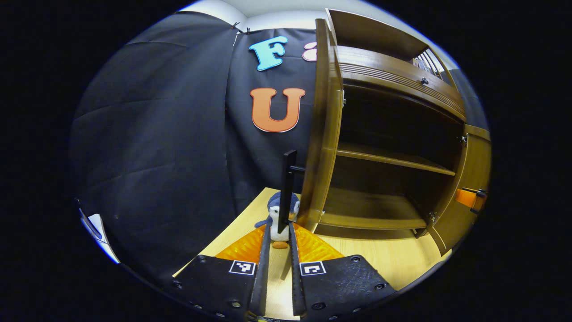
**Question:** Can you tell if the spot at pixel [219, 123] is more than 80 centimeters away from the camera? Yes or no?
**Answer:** No

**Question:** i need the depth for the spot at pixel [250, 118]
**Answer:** Depth: 0.728 meters.

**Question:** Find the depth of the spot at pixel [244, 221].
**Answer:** The camera is 0.517 meters from the spot at pixel [244, 221].

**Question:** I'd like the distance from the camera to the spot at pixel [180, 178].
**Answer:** Approximately 0.519 meters.

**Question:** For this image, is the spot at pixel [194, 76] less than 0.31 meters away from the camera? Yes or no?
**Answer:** No

